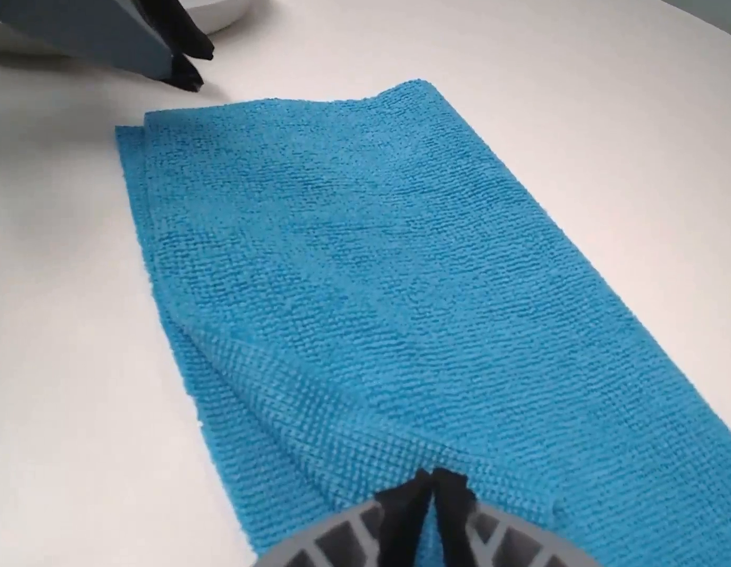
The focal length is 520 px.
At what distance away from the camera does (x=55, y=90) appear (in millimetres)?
225

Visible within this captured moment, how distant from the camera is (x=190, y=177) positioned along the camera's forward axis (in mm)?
191

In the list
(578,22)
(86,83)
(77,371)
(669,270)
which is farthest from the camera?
(578,22)

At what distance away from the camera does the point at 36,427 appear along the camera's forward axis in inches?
4.55

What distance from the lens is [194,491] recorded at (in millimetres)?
110

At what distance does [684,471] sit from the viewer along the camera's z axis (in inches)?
4.74

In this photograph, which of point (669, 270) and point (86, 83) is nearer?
point (669, 270)

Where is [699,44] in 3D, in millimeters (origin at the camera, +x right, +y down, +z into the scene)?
(360, -275, 521)

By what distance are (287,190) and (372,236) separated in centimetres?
3.7

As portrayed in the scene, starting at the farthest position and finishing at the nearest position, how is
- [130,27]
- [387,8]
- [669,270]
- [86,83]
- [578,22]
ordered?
[578,22]
[387,8]
[86,83]
[669,270]
[130,27]

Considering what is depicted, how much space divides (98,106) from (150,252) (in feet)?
0.319

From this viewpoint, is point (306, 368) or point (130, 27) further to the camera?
point (130, 27)

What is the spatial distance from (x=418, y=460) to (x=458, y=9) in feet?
1.240

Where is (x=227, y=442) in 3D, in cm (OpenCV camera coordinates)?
(-3.3, 3.6, 11.9)

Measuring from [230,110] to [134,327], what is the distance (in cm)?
12.0

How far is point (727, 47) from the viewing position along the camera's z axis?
1.823 feet

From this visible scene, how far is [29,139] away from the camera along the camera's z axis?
196 millimetres

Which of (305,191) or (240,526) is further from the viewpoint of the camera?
(305,191)

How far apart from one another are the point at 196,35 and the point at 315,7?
16.2 centimetres

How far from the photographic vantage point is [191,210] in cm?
17.7

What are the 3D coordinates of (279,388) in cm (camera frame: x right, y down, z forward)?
(-2.2, 2.5, 12.7)

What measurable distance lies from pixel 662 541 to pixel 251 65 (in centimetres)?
26.5

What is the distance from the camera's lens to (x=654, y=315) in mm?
177
